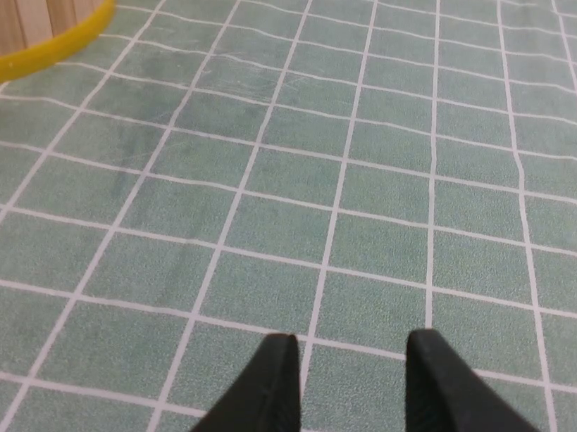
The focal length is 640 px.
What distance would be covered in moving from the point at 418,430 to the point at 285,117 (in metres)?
0.28

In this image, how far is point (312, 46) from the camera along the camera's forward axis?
432mm

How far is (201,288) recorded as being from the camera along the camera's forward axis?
273 mm

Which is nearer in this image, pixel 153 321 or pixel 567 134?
pixel 153 321

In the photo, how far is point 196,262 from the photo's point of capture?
28.4 cm

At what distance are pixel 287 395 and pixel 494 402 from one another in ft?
0.10

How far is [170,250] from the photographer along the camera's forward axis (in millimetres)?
287

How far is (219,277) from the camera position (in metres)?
0.28

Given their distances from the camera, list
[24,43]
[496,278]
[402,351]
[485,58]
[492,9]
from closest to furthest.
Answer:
[402,351] → [496,278] → [24,43] → [485,58] → [492,9]

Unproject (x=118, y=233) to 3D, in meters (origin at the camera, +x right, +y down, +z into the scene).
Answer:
(-0.076, 0.008, 0.293)

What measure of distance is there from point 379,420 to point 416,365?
0.460ft

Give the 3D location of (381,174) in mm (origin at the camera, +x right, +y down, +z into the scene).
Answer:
(50, -22, 339)

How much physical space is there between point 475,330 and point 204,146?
0.554 feet

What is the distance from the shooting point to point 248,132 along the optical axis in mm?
356

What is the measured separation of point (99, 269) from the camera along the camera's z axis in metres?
0.28

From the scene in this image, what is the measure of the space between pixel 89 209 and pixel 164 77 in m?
0.12

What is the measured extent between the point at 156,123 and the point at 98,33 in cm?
10.0

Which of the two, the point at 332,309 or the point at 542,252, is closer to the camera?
the point at 332,309

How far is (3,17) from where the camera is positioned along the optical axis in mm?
349

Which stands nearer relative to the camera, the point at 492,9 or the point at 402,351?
the point at 402,351

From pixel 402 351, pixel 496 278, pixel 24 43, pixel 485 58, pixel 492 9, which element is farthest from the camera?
pixel 492 9

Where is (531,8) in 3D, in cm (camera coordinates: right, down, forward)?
(19.6, -16.8, 50.8)

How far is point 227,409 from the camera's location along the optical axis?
88 millimetres
